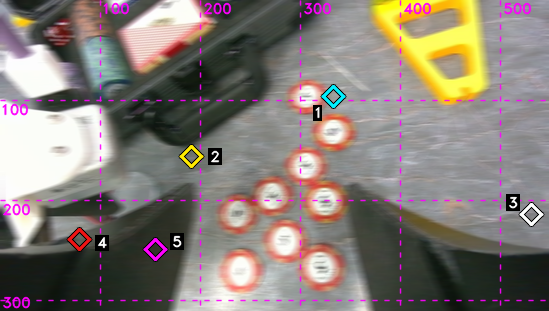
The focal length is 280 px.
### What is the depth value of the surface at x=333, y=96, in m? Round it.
0.29

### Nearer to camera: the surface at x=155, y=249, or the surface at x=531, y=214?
surface at x=155, y=249

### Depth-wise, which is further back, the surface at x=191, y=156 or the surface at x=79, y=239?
surface at x=191, y=156

